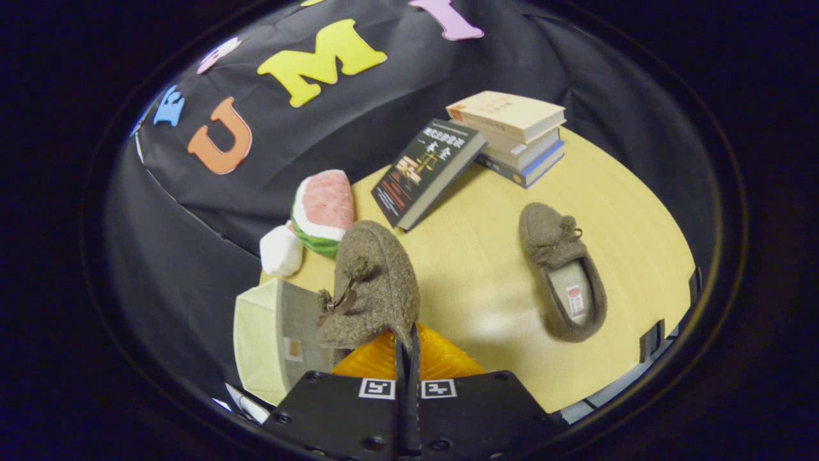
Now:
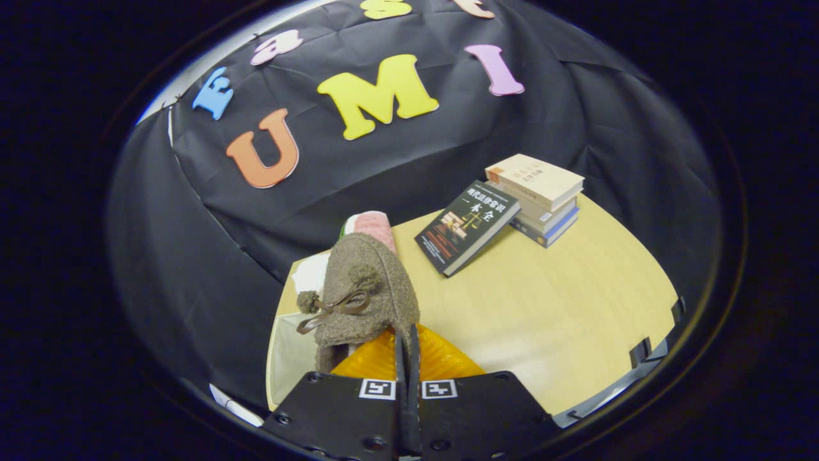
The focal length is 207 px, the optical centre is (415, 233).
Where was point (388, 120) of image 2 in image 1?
[333, 80]
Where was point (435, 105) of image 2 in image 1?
[382, 57]
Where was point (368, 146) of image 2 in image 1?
[318, 109]
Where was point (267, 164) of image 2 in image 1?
[225, 150]
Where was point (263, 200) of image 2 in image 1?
[229, 184]
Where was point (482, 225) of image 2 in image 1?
[437, 164]
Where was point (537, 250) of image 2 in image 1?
[515, 190]
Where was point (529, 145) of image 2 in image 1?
[500, 85]
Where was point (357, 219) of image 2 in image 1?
[310, 181]
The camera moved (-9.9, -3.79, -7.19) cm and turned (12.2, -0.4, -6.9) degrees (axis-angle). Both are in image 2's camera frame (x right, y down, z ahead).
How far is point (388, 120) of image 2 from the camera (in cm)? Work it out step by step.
Match in image 1: (333, 80)
Lens distortion: too large to triangulate
Depth by eye ~ 59.6 cm
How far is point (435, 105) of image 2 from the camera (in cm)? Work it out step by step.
Match in image 1: (382, 57)
Lens distortion: too large to triangulate
Depth by eye ~ 57.3 cm
